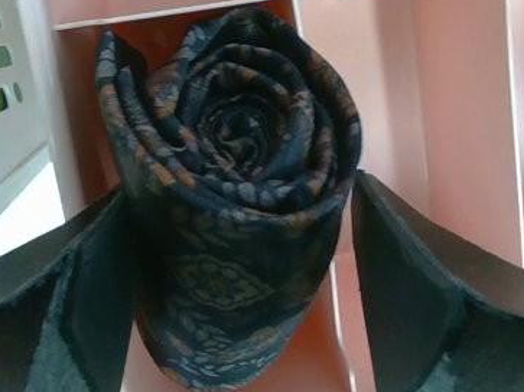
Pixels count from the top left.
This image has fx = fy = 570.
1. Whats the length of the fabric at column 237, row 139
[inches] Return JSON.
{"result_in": 3.2}
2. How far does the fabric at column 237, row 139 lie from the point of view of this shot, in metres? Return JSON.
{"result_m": 0.127}
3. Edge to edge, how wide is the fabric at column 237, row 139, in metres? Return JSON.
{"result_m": 0.045}
